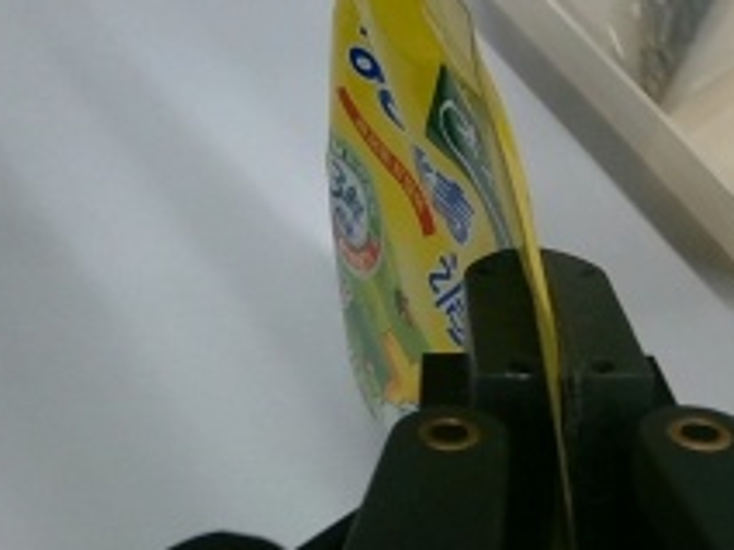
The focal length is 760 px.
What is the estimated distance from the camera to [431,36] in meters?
0.11

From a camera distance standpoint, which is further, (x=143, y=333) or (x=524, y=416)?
(x=143, y=333)

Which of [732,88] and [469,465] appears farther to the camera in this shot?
[732,88]

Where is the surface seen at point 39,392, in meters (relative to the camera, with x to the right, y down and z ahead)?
(-0.128, 0.047, 0.318)

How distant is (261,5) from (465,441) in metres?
0.34

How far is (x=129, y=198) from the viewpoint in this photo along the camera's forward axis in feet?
1.13

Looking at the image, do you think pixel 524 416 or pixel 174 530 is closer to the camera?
pixel 524 416

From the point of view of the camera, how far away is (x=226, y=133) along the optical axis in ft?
1.15

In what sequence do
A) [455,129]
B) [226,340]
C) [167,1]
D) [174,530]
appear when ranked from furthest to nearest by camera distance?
[167,1], [226,340], [174,530], [455,129]

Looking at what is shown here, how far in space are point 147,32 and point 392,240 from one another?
25.1 centimetres

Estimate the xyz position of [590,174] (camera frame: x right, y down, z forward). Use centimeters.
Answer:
(10.0, -4.5, 32.6)

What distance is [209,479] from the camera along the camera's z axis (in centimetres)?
29.9

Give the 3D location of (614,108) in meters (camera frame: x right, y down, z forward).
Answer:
(0.106, -0.071, 0.309)

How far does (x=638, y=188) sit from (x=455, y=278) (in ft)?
0.66

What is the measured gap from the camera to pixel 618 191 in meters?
0.32

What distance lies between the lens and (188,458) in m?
0.30

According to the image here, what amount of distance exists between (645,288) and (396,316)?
160 millimetres

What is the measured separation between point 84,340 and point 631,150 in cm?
24.8

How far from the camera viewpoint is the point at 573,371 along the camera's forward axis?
7.7 centimetres

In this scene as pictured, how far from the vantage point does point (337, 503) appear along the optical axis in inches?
11.48

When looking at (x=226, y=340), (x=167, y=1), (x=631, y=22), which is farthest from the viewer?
(x=167, y=1)

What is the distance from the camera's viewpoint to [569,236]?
1.041ft

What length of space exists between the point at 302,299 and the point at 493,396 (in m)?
0.24
